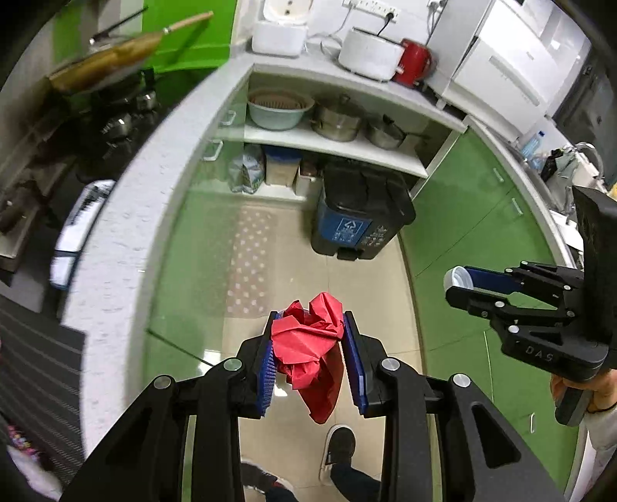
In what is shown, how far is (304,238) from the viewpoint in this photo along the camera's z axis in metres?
1.202

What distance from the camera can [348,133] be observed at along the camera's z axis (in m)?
0.968

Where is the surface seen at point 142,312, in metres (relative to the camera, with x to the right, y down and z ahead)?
(-0.159, 0.047, 0.179)

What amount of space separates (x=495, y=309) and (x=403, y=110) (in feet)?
3.994

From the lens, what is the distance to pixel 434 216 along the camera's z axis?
1024mm

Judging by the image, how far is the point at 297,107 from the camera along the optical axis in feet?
2.939

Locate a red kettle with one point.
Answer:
(416,61)

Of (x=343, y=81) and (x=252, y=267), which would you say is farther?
(x=252, y=267)

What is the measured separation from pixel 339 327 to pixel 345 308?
986 mm

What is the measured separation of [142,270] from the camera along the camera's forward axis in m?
0.185

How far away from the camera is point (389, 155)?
1038mm

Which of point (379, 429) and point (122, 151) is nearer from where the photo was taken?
point (122, 151)

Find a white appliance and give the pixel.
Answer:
(279,36)

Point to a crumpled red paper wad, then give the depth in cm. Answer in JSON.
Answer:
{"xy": [311, 347], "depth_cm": 9.8}

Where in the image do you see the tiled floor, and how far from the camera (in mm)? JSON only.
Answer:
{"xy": [301, 278], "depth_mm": 1085}

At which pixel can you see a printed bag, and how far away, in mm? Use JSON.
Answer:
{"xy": [246, 169], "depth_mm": 1020}

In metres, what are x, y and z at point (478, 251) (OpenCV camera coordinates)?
(0.629, -0.040, 0.732)

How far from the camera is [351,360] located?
0.082m

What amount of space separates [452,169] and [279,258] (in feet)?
2.986

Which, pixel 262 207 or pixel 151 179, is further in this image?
pixel 262 207

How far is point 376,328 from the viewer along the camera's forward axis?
104.0 cm

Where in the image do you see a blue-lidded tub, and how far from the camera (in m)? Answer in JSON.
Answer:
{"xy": [281, 169], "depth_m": 1.097}

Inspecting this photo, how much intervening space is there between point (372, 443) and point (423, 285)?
0.783 metres
